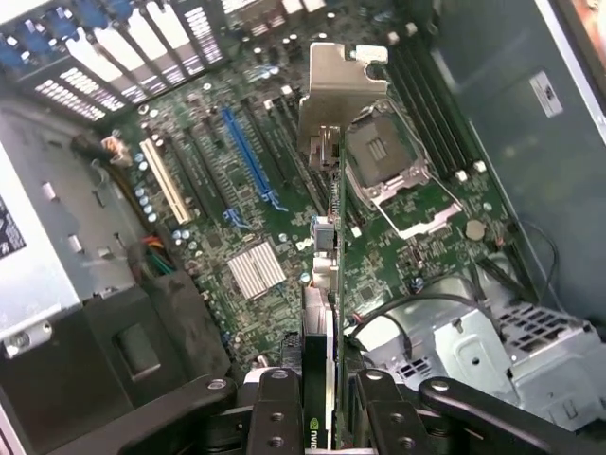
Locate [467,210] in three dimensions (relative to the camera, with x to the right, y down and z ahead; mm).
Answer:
(164, -21, 369)

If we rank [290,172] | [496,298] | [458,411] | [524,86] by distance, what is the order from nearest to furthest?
[458,411]
[524,86]
[290,172]
[496,298]

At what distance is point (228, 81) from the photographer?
36.6 cm

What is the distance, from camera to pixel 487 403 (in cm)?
9.1

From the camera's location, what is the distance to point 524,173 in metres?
0.322

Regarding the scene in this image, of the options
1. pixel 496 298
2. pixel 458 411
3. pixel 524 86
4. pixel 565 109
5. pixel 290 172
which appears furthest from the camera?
pixel 496 298

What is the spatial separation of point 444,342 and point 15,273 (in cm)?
29.5

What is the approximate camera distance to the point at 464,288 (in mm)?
379

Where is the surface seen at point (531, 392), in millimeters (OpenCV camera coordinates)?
(181, 127, 290)

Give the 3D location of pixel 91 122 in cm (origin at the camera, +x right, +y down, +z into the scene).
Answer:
(-19.9, -10.3, 34.8)

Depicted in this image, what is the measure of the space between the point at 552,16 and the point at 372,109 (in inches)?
6.50

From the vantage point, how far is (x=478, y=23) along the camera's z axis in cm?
29.2

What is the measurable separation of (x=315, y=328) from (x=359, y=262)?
23.6 cm

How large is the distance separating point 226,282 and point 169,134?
15.6 cm

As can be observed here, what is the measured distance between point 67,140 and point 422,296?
0.332 metres

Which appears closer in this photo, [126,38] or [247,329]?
[126,38]

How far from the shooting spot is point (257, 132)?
36.1cm

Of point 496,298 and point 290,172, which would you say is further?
point 496,298

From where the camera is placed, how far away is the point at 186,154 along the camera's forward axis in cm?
36.4

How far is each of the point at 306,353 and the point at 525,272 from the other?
34.2cm

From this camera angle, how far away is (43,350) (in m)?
0.217

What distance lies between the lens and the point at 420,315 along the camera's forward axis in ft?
1.246

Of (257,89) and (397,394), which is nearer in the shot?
(397,394)
